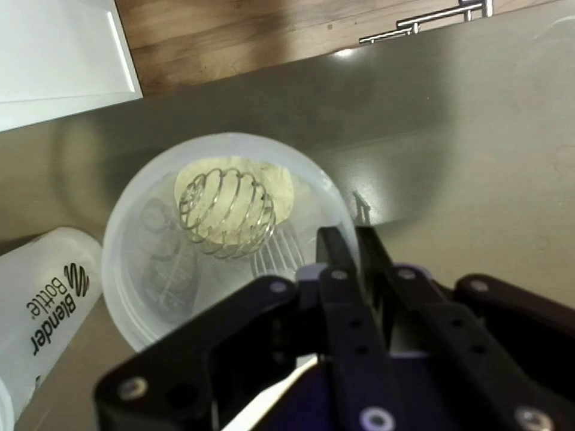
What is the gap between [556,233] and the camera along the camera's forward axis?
0.370 meters

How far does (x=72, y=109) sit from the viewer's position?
731mm

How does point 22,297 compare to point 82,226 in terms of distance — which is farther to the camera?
point 82,226

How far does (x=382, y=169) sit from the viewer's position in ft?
1.146

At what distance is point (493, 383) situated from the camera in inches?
3.09

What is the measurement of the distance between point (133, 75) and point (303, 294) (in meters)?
1.114

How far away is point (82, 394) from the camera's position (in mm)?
406

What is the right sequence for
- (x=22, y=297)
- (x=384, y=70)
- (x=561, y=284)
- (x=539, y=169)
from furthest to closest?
(x=561, y=284), (x=539, y=169), (x=384, y=70), (x=22, y=297)

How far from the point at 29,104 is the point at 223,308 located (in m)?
0.629

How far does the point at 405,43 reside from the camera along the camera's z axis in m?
0.322

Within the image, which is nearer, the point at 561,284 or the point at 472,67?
the point at 472,67

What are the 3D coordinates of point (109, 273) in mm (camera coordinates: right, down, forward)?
(-70, 23, 170)

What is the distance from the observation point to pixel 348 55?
32.3 centimetres

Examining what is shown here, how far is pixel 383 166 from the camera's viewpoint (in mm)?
348

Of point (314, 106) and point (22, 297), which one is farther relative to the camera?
point (314, 106)

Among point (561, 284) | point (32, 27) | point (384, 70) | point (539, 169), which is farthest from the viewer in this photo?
point (32, 27)

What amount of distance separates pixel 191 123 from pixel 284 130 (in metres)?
0.071

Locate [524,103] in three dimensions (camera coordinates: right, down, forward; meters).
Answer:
(0.177, -0.084, 0.338)

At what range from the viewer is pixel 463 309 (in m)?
0.105

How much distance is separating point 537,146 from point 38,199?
39.6 cm

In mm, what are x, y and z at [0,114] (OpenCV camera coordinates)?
(-359, -126, 536)

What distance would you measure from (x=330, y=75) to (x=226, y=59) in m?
0.947

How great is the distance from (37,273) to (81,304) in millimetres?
40
